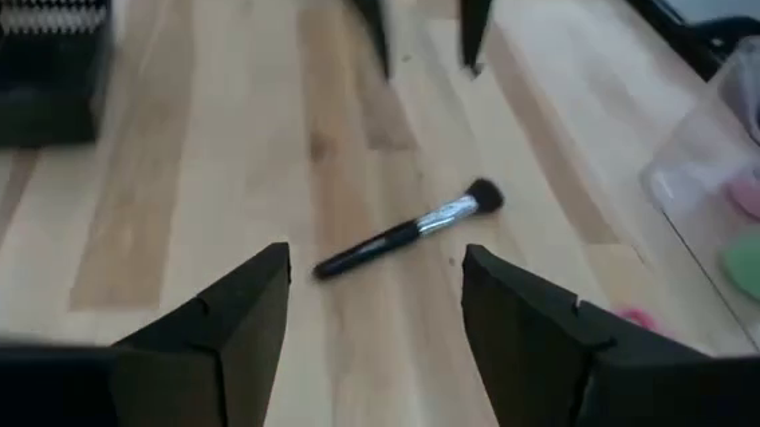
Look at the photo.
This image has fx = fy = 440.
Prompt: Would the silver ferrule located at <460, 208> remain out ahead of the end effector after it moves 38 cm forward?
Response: nope

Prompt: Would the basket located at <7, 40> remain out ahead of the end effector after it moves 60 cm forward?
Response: nope

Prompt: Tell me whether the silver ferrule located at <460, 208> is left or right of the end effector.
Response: It's right for the silver ferrule located at <460, 208>.

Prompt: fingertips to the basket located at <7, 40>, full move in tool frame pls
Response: Using the gripper's own axes, the move from the fingertips to the basket located at <7, 40> is 0.27 m to the left, 0.04 m up and 0.27 m forward.

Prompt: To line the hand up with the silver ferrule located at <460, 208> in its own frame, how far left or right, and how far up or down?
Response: Go 0.07 m to the right and 0.06 m down.

